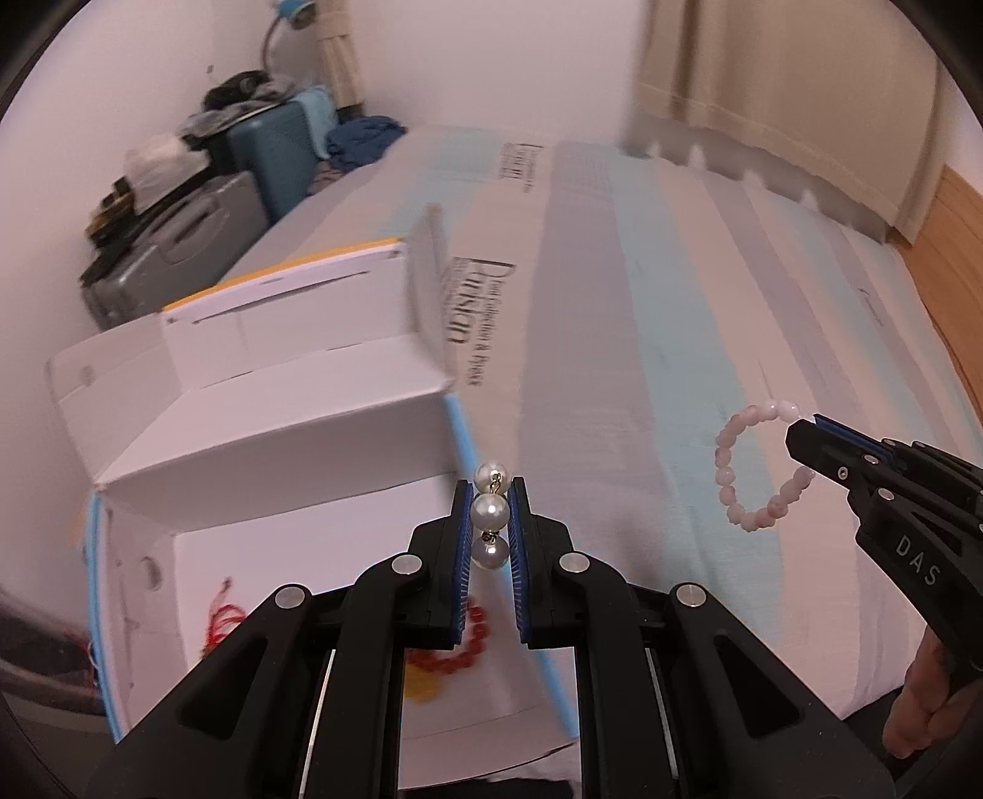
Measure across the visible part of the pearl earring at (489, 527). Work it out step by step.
Physical span ~ 3.5 cm
Edges: (489, 461), (489, 570)
Apparent span = 570 - 461 = 109 px
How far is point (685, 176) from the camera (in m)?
0.826
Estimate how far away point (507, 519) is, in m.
0.110
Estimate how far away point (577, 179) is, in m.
0.776
